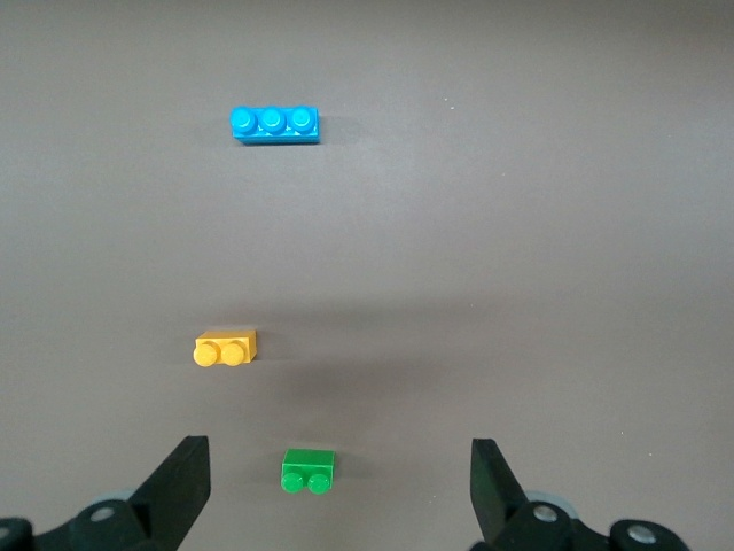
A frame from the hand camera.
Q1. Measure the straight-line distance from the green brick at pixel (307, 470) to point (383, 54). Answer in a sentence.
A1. Taking depth into account, the green brick at pixel (307, 470) and point (383, 54) are 51.1 centimeters apart.

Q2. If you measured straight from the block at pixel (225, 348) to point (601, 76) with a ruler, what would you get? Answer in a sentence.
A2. The segment joining the block at pixel (225, 348) and point (601, 76) has a length of 55.2 centimeters.

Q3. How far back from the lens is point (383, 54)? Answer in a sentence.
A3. Seen from the camera, point (383, 54) lies at a depth of 52.1 centimeters.

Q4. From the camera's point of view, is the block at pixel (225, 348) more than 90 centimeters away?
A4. No

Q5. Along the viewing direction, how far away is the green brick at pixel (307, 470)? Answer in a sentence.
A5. The green brick at pixel (307, 470) has a depth from the camera of 55.0 centimeters.

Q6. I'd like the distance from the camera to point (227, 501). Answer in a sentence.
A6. From the lens, point (227, 501) is about 59.5 centimeters away.

